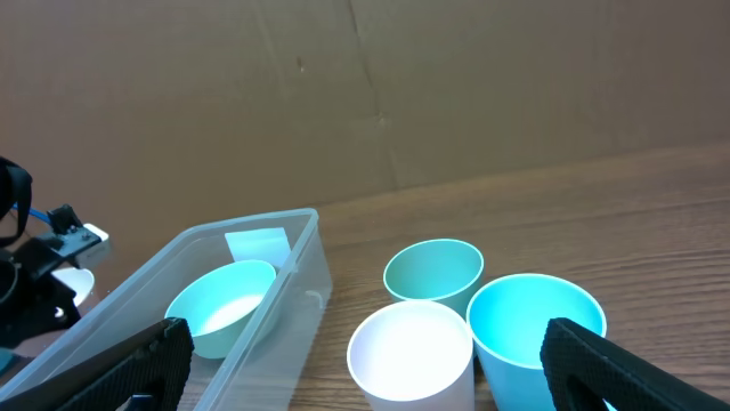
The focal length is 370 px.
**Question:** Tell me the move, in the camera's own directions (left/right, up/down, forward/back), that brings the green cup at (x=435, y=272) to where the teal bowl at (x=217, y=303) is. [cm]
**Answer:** 23.4 centimeters left / 5.6 centimeters down / 10.4 centimeters forward

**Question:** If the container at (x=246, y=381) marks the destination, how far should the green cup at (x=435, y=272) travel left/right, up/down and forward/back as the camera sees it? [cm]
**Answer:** 14.3 centimeters left / 6.0 centimeters down / 7.9 centimeters back

